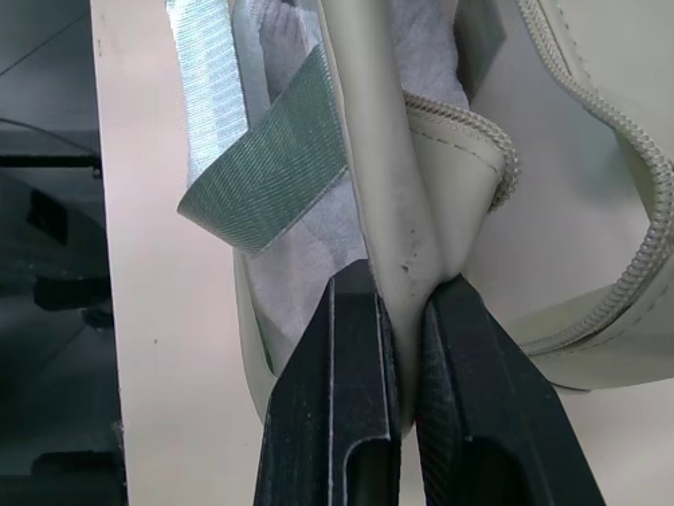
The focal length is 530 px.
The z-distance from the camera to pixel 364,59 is 2.9 inches.
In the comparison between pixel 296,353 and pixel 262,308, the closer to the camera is pixel 296,353.
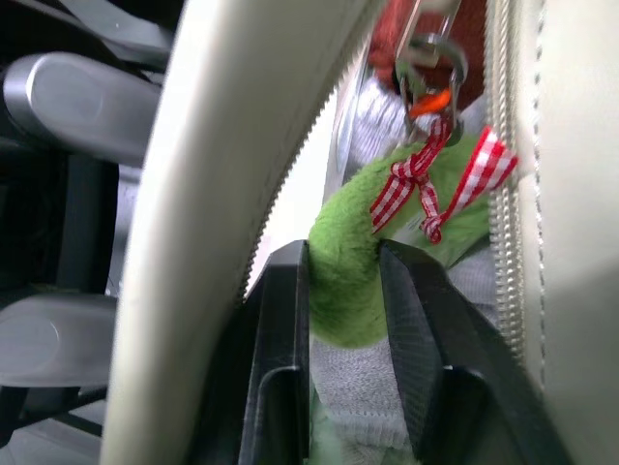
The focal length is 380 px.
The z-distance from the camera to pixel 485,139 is 3.5 inches.
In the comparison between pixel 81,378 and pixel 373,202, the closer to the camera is pixel 373,202.
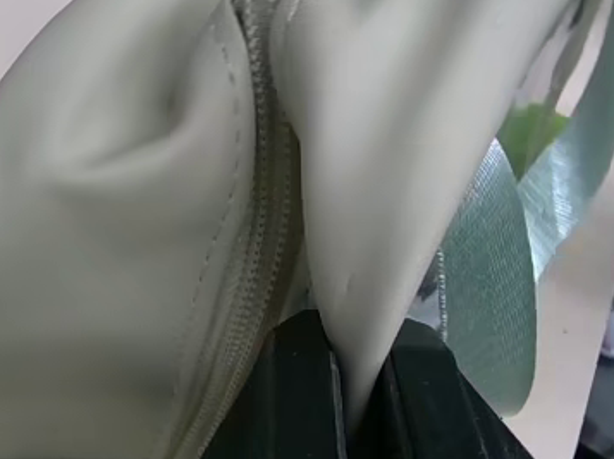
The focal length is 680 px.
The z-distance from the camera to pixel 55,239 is 3.9 inches.
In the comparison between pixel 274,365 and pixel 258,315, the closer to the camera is pixel 274,365.
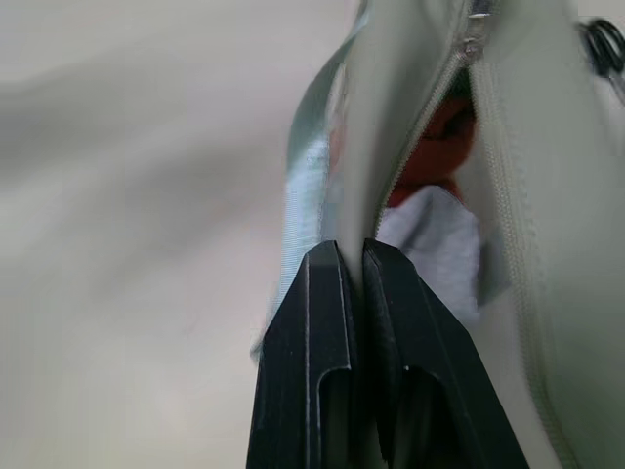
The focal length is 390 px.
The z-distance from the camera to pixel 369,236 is 3.4 inches.
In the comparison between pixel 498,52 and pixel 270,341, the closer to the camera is pixel 270,341.
